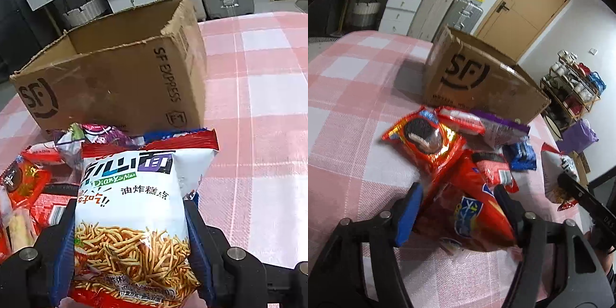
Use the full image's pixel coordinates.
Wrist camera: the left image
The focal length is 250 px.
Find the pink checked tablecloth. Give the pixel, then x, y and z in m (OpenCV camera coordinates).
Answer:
[302, 149], at (0.130, -0.003, 0.190)

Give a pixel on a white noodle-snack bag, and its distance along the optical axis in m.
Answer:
[133, 222], 0.085 m

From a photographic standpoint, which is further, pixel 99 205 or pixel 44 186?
pixel 44 186

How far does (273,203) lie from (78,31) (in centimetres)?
35.8

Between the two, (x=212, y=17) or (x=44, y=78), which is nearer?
(x=44, y=78)

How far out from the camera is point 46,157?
0.790 feet

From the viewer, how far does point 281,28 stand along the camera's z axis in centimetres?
35.6

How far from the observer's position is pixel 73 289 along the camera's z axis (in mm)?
88

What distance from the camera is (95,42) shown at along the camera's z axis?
0.356 m

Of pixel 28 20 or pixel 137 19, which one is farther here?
pixel 28 20

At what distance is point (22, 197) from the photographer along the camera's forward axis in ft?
0.782

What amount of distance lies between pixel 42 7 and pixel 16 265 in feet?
7.571

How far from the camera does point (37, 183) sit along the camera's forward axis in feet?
0.797

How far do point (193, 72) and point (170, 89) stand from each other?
36mm

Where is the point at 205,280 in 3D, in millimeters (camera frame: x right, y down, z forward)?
(17, 39, 70)

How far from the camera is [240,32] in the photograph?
38.6 centimetres

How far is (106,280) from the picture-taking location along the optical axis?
0.084 meters

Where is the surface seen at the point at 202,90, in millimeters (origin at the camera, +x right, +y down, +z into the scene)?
(54, -68, 263)

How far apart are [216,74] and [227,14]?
5.076 ft
